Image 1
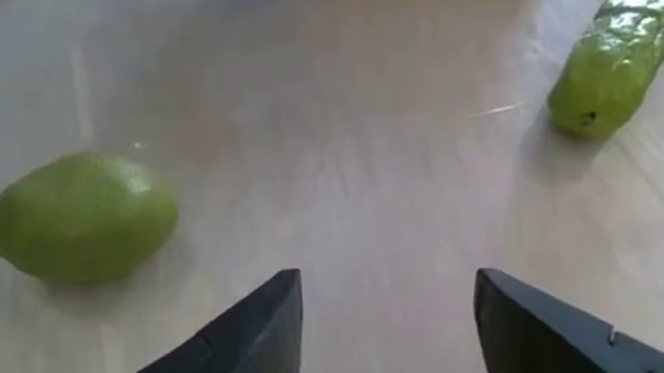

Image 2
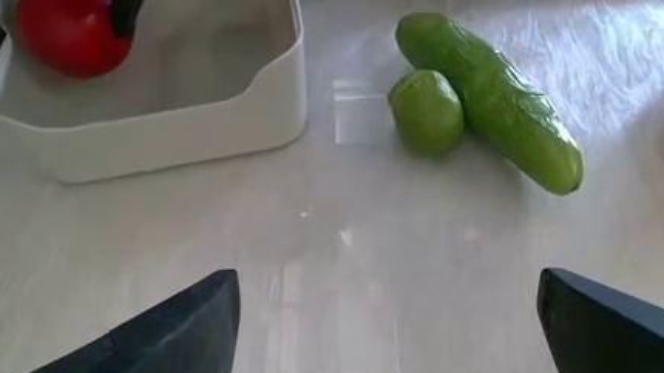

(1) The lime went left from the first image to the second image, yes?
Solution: No
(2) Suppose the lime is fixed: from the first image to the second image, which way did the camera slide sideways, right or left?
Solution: Left
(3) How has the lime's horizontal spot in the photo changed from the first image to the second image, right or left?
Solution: Right
